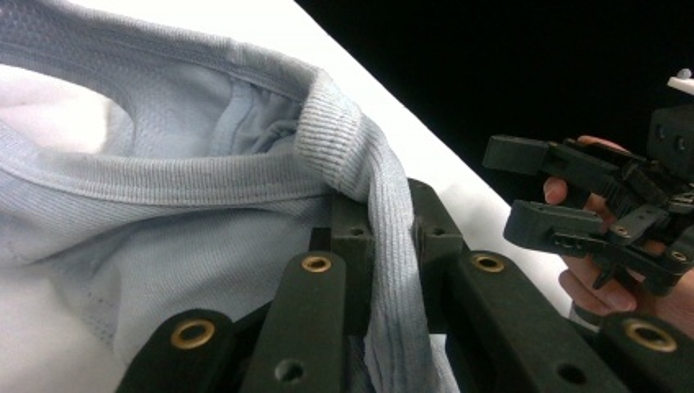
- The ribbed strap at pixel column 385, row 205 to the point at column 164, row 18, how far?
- The actual distance between the ribbed strap at pixel column 385, row 205 and the point at column 164, row 18 is close to 30.4 centimeters.
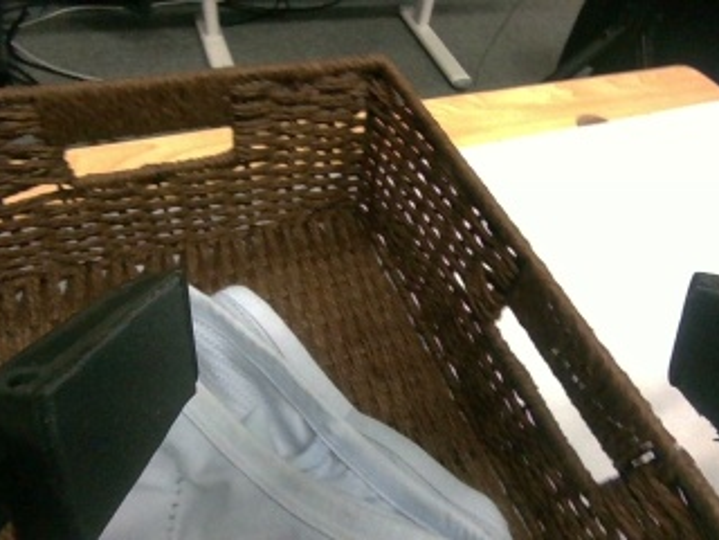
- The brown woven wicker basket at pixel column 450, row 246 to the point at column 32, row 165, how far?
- The actual distance between the brown woven wicker basket at pixel column 450, row 246 and the point at column 32, row 165 is close to 20.4 centimeters.
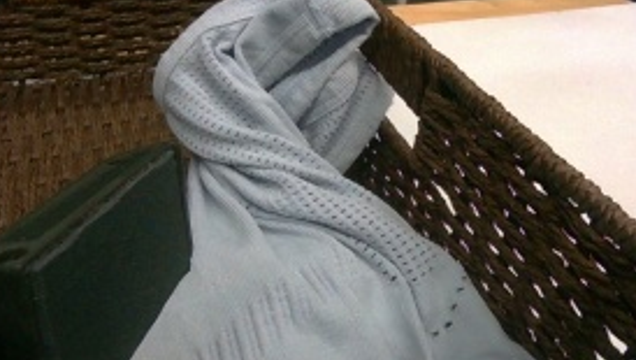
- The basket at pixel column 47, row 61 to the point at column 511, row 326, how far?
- The actual distance between the basket at pixel column 47, row 61 and the point at column 511, row 326 is close to 34.1 centimeters.
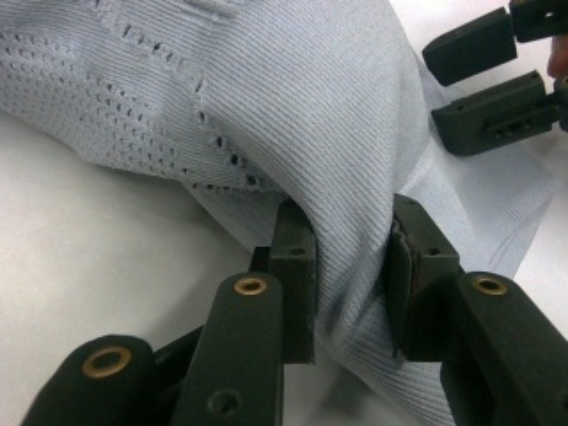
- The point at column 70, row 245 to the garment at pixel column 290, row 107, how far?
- The actual distance between the point at column 70, row 245 and the garment at pixel column 290, row 107 is close to 9.4 centimeters.
